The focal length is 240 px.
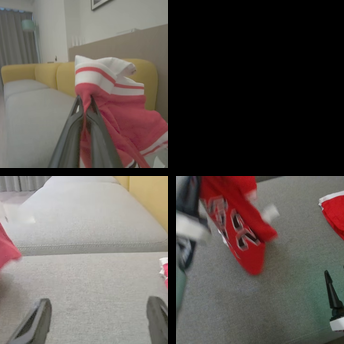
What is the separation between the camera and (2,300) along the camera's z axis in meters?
0.315

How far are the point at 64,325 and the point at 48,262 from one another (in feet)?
0.640

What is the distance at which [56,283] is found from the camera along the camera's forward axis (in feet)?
1.163

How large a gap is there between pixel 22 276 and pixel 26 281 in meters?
0.020

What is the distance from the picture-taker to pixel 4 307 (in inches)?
11.91

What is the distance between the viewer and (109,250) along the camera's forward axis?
0.660 metres

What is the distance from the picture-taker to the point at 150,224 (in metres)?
0.762

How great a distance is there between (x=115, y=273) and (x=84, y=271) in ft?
0.172

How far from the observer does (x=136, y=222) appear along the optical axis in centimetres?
76.1

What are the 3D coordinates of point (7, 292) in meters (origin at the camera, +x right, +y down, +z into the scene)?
(-0.106, 0.045, 0.334)

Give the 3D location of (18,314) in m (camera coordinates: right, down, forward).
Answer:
(-0.078, 0.066, 0.286)

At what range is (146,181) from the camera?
44.61 inches

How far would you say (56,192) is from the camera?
118.6cm

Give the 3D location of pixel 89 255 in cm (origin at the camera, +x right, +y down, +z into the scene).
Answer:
(1.0, -0.8, 48.5)

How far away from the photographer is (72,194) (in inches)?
44.39

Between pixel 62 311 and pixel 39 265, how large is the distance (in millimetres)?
156
